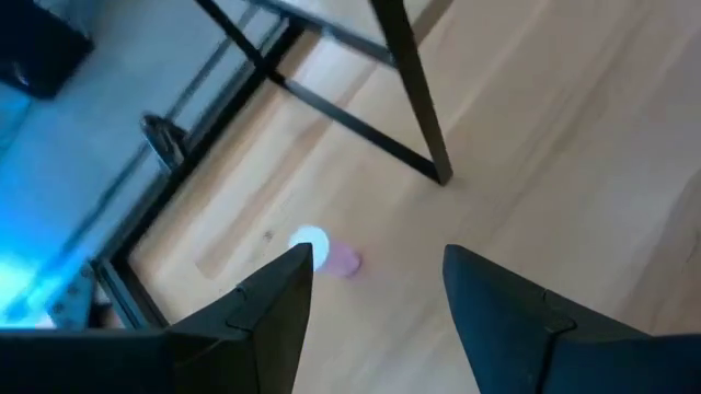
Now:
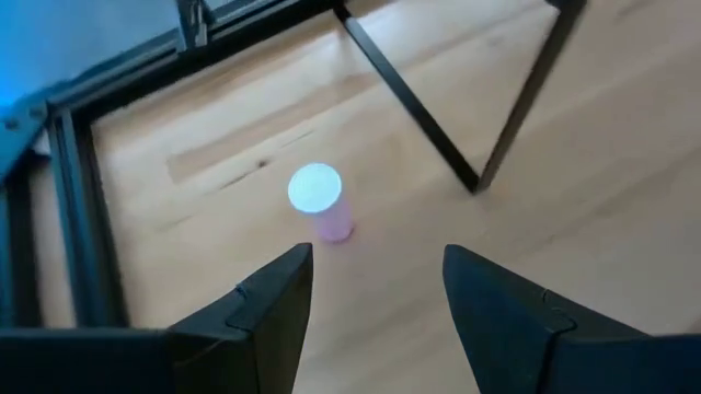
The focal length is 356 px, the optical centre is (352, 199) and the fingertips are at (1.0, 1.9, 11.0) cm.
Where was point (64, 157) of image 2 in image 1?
[118, 296]
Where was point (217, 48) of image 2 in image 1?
[194, 157]
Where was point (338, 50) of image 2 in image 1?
[288, 111]
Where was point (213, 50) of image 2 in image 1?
[192, 161]
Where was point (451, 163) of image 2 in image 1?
[416, 166]
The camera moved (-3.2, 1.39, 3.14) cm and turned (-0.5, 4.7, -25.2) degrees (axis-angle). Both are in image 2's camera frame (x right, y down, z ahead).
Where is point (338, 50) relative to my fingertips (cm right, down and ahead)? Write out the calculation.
Same point in image 1: (288, 111)
Lens distortion: small
Without the rotation = (288, 111) rotated by (0.5, -4.7, 25.2) degrees = (303, 81)
Shift in x = 303 - 338 = -35 px
Pixels from centre = 303 - 352 = -49 px
Depth = (focal length · move right - pixels from centre · move ahead) / shift = (356 · (-3.2) - (-49) · 3.14) / (-35) = (-1139.2 - (-153.86)) / (-35) = -985.34 / (-35) = 28.2 cm
Right of the camera = (x - centre x) · depth / focal length = (338 - 352) · 28.2 / 356 = -1.1 cm
Down from the camera = (y - centre y) · depth / focal length = (50 - 199) · 28.2 / 356 = -11.8 cm
Offset = (right, down, depth) - fingertips = (-1.1, -11.8, 28.2) - (1.0, 1.9, 11.0) = (-2.1, -13.7, 17.2) cm
Would closing now pinch that exact spot? no
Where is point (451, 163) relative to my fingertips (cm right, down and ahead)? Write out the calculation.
Same point in image 1: (416, 166)
Lens distortion: small
Without the rotation = (416, 166) rotated by (0.5, -4.7, 25.2) degrees = (396, 187)
Shift in x = 396 - 451 = -55 px
Pixels from centre = 396 - 352 = 44 px
Depth = (focal length · move right - pixels from centre · move ahead) / shift = (356 · (-3.2) - 44 · 3.14) / (-55) = (-1139.2 - 138.16) / (-55) = -1277.36 / (-55) = 23.2 cm
Right of the camera = (x - centre x) · depth / focal length = (451 - 352) · 23.2 / 356 = 6.5 cm
Down from the camera = (y - centre y) · depth / focal length = (163 - 199) · 23.2 / 356 = -2.3 cm
Offset = (right, down, depth) - fingertips = (6.5, -2.3, 23.2) - (1.0, 1.9, 11.0) = (5.5, -4.2, 12.2) cm
Would closing now pinch that exact spot? no
